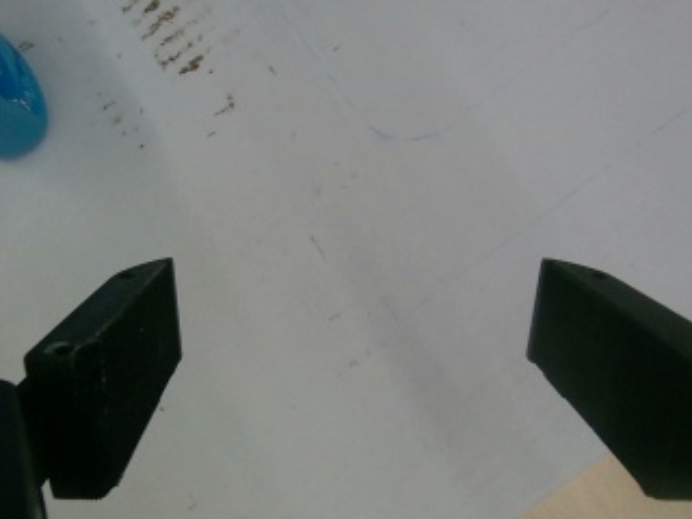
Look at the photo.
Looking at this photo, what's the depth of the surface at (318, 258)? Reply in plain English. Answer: Close to 264 millimetres.
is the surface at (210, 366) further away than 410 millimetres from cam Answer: No.
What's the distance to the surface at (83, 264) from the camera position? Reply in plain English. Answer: About 258 millimetres.
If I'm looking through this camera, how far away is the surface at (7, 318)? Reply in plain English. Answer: I'd estimate 254 millimetres.
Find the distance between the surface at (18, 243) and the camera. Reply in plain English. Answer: Depth: 258 millimetres.
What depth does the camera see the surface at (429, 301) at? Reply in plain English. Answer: About 264 millimetres from the camera.
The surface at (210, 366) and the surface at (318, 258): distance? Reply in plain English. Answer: They're about 85 millimetres apart.
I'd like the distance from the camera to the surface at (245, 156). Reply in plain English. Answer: About 267 millimetres.
